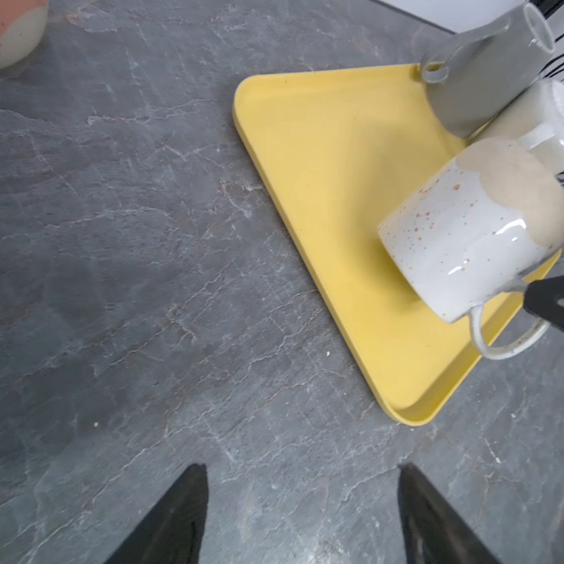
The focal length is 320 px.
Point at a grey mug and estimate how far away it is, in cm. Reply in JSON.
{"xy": [479, 71], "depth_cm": 33.1}
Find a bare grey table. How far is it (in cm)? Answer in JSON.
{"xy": [44, 251], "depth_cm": 16.0}
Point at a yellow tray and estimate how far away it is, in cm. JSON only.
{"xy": [320, 173], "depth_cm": 26.1}
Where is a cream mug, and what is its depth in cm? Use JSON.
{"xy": [544, 131], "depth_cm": 31.4}
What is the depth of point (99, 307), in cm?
16.6
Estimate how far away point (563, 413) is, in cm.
35.2
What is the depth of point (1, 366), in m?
0.142
